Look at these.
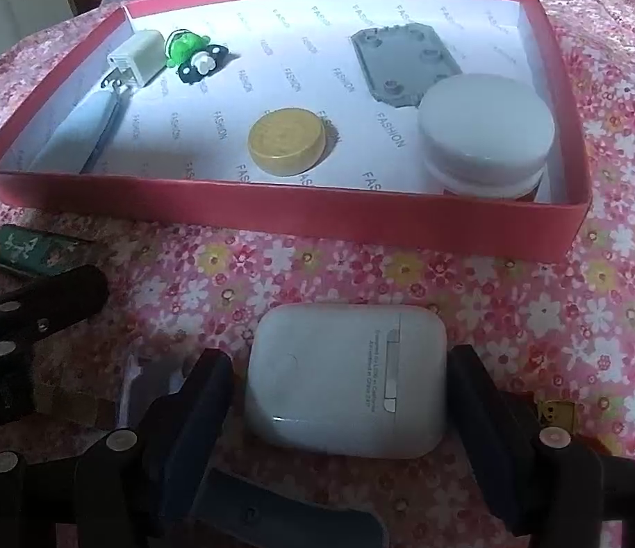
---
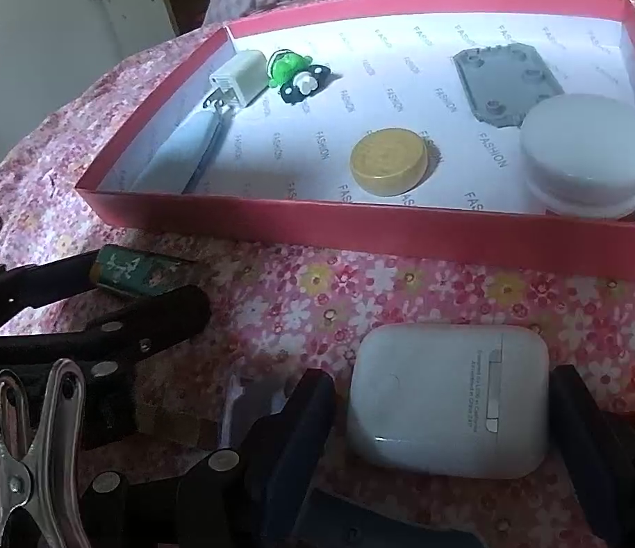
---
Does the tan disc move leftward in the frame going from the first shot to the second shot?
no
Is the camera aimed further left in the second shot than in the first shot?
yes
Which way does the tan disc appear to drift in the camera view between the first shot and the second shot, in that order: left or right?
right
